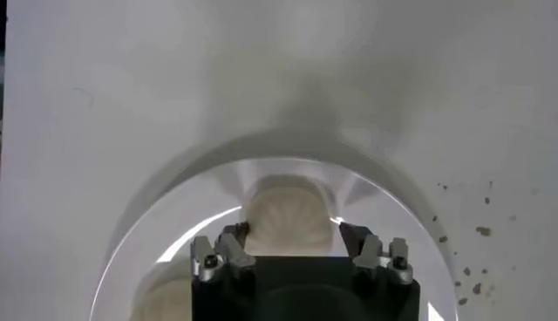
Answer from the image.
Please tell me the depth of the surface at <129, 45> as seen from the camera.
Answer: 25.3 cm.
Find the depth of the surface at <71, 85>.
Answer: 25.1 cm.
What's the distance to the surface at <318, 107> from the camera position?
Answer: 26.3 cm.
Distance of the surface at <129, 45> relative to the surface at <71, 85>?
Answer: 6.1 cm.
So how far away from us is the surface at <401, 93> in this picture?
Answer: 26.7 cm.
